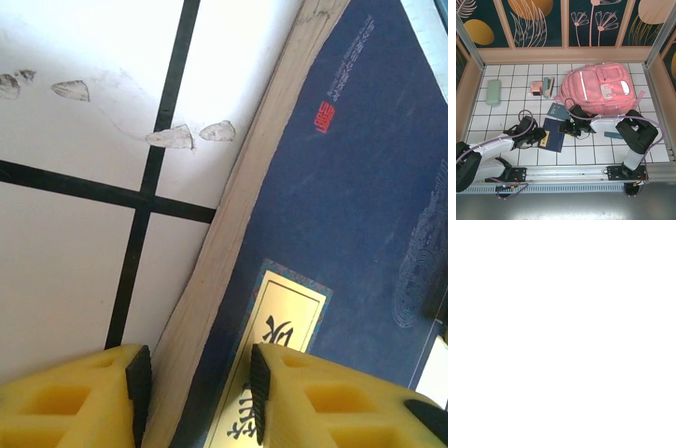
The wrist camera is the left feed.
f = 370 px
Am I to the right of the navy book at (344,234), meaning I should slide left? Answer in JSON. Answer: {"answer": false}
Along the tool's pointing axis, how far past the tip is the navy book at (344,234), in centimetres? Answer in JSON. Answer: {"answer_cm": 2.9}
